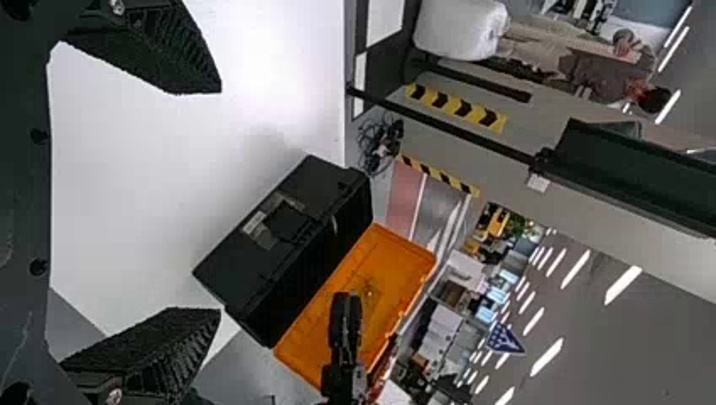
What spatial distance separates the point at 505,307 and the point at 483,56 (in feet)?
34.19

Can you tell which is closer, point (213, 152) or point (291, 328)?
point (213, 152)

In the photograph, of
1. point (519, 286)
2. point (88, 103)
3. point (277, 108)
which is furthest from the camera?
point (519, 286)

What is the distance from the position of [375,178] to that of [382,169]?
133mm

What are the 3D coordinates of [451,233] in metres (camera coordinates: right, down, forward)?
(2.031, 0.715, 7.965)

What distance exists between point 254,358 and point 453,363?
8655 mm

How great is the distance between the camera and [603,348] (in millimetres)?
4741

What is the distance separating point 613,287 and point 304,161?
622.8cm

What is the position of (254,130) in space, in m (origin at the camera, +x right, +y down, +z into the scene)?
(-0.176, -0.119, 0.619)

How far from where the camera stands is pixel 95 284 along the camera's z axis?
0.49 m

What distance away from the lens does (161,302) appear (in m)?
0.61

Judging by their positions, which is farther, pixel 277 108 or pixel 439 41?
pixel 439 41

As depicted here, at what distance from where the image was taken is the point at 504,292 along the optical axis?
11.49 metres

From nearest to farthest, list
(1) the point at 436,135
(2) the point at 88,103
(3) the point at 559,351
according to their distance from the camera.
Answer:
(2) the point at 88,103 < (1) the point at 436,135 < (3) the point at 559,351

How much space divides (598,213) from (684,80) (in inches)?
268.07

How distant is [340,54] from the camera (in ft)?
2.37

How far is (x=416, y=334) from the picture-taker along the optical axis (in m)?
10.13

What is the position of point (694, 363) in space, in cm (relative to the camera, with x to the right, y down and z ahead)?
(294.3, 142.7, 318.4)

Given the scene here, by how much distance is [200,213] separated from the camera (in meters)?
0.60

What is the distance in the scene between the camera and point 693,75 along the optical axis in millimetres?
6643

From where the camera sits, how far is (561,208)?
260.7 centimetres

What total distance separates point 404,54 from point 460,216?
5.88 meters

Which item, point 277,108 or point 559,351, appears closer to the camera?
point 277,108
